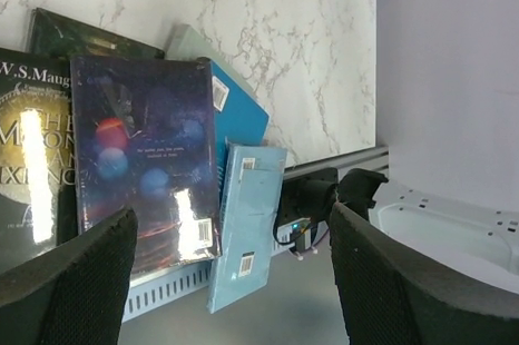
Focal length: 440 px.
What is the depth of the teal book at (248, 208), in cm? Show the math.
Physical span ~ 21.5 cm
Edges: (235, 301), (258, 147)
Span in the image = sqrt((258 - 235)**2 + (301 - 147)**2) = 156 px
Depth = focal length * physical span / span in the image = 440 * 21.5 / 156 = 60.6 cm
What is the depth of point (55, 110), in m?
0.417
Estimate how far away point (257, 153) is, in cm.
58.3
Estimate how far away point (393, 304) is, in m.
0.085
